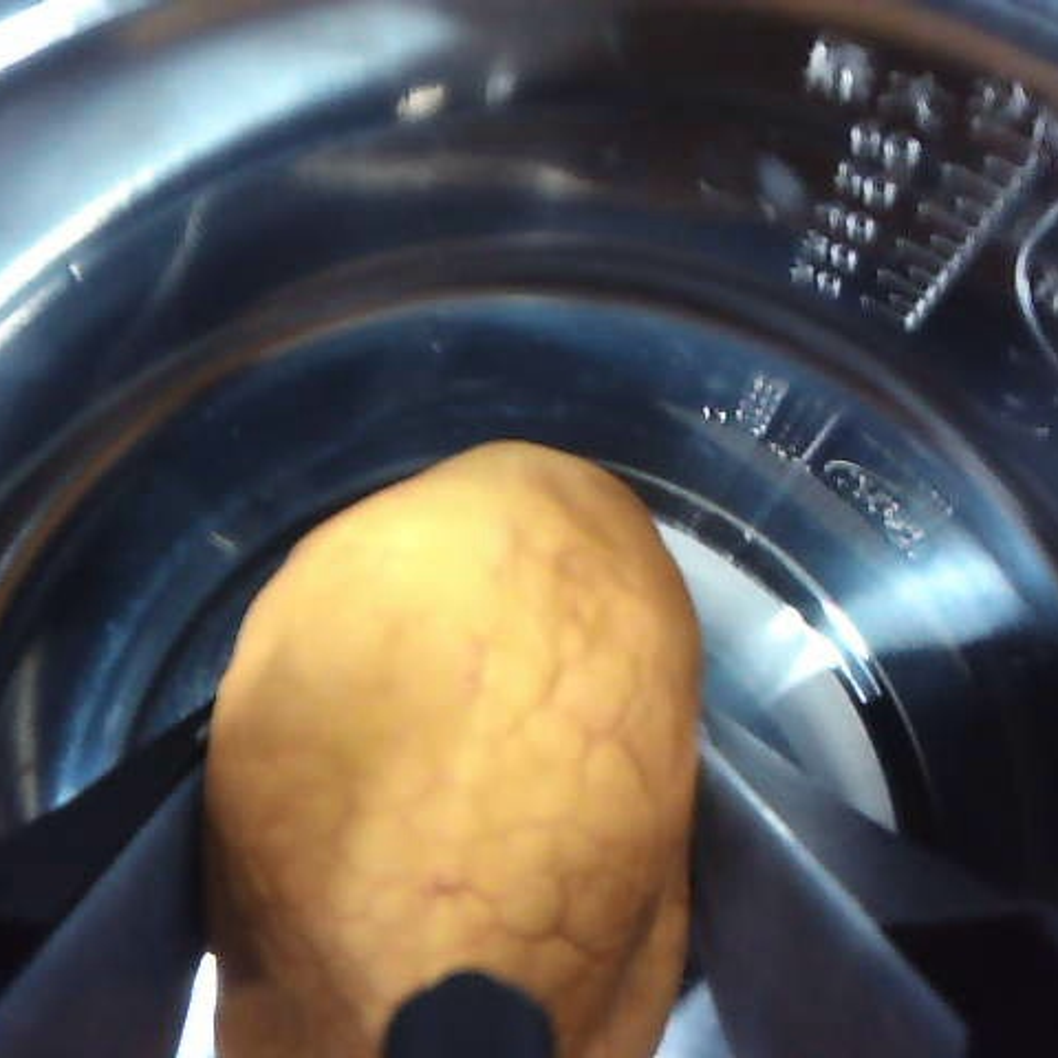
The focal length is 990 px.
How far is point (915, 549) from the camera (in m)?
0.152
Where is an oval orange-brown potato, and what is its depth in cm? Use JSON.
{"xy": [452, 765], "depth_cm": 8.6}
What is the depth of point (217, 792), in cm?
9.9
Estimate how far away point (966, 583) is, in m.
0.148
